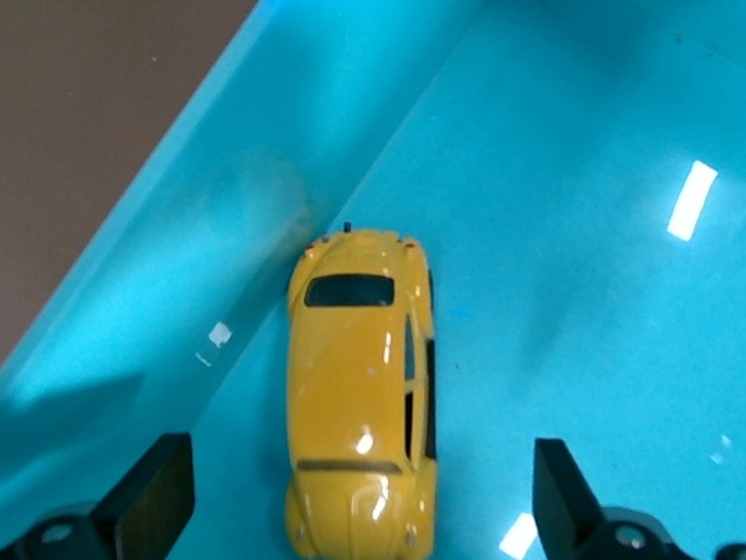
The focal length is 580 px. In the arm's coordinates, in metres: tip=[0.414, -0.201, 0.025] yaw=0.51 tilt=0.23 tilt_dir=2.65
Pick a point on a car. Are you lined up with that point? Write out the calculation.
Car: at (361, 402)
Going straight down, the gripper lands at: (368, 450)
Error right in the picture ≈ -0.001 m
Error up in the picture ≈ 0.013 m
Picture right, in the arm's axes = (cos(yaw), sin(yaw)) = (cos(0.51), sin(0.51)) = (0.873, 0.488)
Picture up, in the arm's axes = (-sin(yaw), cos(yaw)) = (-0.488, 0.873)
Move = error right × picture right + error up × picture up = -0.001 × (0.873, 0.488) + 0.013 × (-0.488, 0.873) = (-0.007, 0.011) m
Target = tip + move = (0.414, -0.201) + (-0.007, 0.011) = (0.407, -0.190) m
Distance to move = √((-0.007)² + 0.011²) = 0.013 m
Lined up (within 0.02 m)? 0.013 < 0.02, so yes
